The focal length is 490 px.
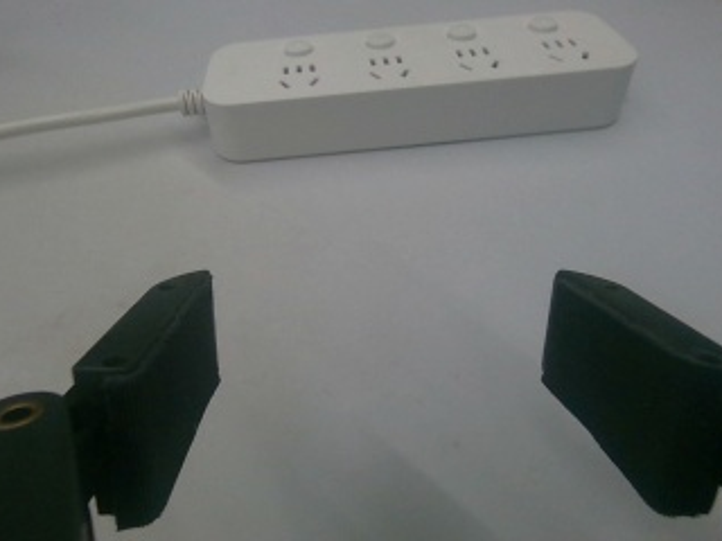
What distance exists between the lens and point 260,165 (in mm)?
233

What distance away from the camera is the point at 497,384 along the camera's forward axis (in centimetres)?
15.4

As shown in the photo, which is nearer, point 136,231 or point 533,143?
point 136,231

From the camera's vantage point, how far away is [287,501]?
0.426 ft

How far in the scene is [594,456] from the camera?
139 mm

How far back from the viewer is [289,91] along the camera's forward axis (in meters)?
0.22

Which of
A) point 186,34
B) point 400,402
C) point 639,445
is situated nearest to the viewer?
point 639,445

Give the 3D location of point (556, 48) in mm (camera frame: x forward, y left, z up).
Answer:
(236, -91, 105)

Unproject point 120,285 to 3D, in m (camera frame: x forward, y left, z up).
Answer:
(0.183, 0.093, -0.006)

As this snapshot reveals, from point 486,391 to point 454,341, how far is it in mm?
20

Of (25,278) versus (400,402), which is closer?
(400,402)

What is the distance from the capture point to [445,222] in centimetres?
20.4

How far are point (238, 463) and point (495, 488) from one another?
0.232 ft

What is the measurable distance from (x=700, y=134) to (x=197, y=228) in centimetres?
23.7

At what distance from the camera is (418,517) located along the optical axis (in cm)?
12.8

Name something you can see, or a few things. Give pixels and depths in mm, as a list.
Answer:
- white oblong plastic power strip (418, 84): 218 mm

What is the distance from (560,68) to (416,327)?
14.0 centimetres

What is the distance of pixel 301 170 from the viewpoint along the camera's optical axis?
0.757 ft
